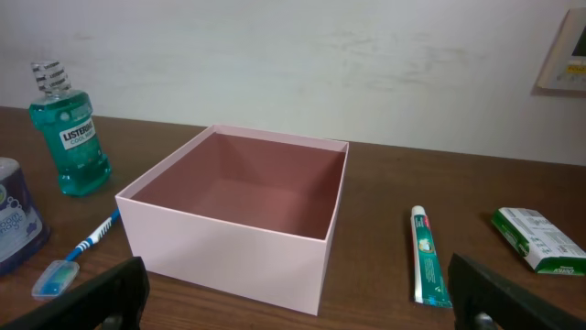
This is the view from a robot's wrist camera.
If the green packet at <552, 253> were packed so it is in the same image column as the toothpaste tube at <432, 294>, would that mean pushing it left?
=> Yes
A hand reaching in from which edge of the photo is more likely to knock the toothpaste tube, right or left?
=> Right
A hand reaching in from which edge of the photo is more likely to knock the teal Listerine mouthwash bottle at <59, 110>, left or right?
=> Left
